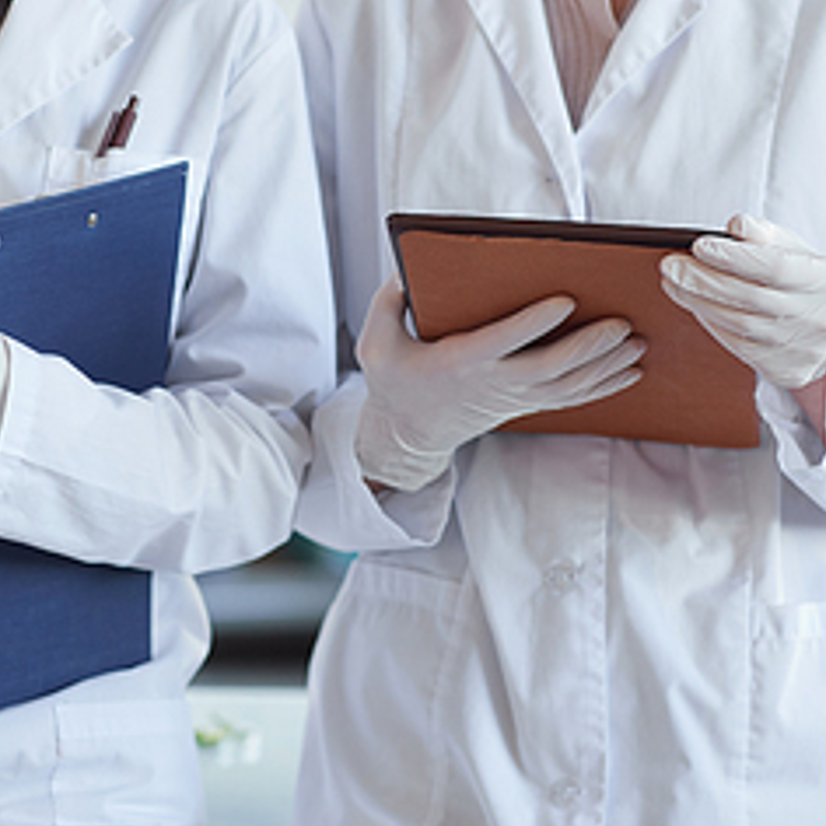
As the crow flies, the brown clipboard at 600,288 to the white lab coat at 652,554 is 0.6 ft.
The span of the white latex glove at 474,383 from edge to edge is 0.3 ft.
